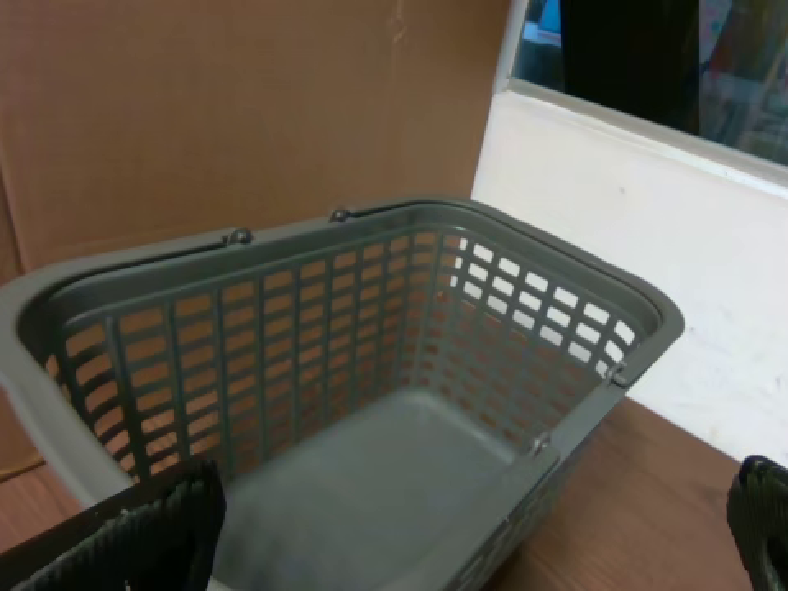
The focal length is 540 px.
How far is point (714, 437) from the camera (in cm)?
74.8
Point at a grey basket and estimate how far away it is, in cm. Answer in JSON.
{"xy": [224, 345], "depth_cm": 42.4}
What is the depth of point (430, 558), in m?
0.21
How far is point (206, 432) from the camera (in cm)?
44.4
